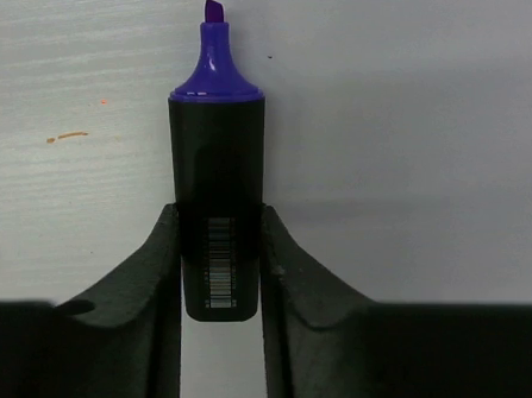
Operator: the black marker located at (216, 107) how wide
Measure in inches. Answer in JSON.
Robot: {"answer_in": 1.0}
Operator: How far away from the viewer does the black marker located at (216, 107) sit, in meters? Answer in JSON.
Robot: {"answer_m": 0.123}
